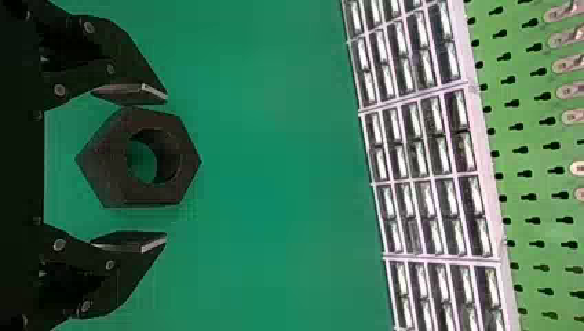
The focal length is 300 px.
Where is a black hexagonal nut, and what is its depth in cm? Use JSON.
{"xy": [154, 127], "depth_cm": 26.1}
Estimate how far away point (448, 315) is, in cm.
58.1
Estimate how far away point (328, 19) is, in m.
0.635
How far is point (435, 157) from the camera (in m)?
0.575
